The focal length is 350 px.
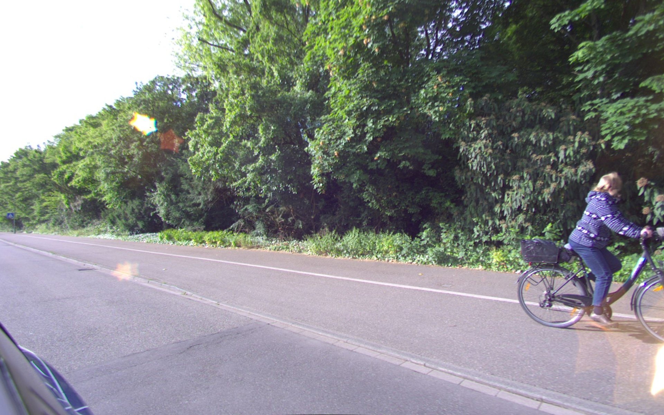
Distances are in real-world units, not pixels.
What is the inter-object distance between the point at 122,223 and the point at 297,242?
1595cm

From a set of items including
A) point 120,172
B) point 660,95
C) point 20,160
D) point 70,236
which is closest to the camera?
point 660,95

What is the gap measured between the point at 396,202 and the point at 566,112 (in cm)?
446

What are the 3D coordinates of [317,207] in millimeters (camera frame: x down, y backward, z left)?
(36, -13439, 355)

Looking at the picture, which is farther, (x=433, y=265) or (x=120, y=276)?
(x=120, y=276)

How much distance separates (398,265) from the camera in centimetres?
860

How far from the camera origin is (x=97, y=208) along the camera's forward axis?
3183 cm

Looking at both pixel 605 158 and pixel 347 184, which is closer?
pixel 605 158

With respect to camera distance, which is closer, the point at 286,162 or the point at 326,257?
the point at 326,257

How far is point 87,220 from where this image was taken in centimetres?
3220

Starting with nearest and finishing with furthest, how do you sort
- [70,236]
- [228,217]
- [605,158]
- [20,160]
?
[605,158] < [228,217] < [70,236] < [20,160]

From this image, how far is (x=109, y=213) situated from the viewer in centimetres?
2772

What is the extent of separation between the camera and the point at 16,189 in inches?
2091

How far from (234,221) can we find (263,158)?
7.12 meters

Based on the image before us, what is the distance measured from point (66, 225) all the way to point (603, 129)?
48.2 metres

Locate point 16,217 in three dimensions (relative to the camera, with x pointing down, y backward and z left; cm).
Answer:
(173, -5796, 5209)

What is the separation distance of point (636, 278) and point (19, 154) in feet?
238

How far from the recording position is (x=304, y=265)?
9.83 meters

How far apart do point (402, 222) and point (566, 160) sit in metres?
4.55

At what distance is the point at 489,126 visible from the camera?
7496 millimetres

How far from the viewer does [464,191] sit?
29.3 ft

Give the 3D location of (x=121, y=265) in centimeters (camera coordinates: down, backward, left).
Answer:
(211, -1263, 753)

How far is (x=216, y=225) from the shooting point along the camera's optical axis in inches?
770
